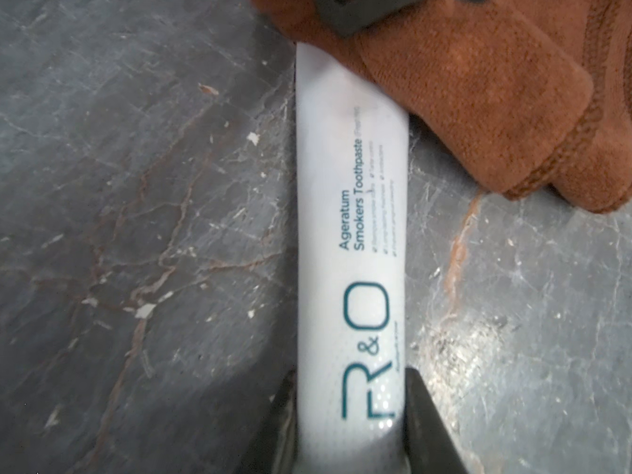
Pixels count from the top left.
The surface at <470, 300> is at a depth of 4 inches.
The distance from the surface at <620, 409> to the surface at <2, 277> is 8 inches.
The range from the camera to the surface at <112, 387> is 4 inches.
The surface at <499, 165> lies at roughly 4 inches from the camera.
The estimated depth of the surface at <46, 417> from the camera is 4 inches.
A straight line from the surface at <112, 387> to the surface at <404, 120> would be 5 inches long.
